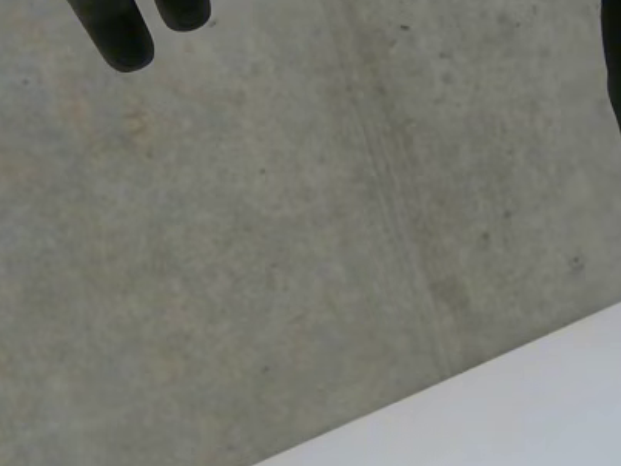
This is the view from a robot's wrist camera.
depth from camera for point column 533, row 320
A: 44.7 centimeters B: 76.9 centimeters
B
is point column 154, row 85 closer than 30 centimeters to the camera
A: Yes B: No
B
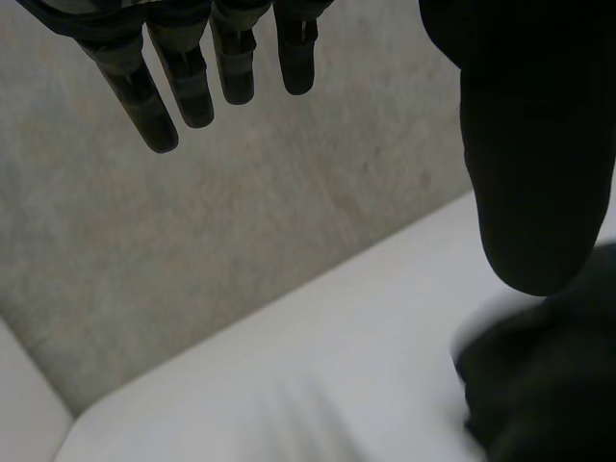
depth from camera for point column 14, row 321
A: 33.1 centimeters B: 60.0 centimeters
B
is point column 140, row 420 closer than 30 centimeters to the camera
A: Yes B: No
B
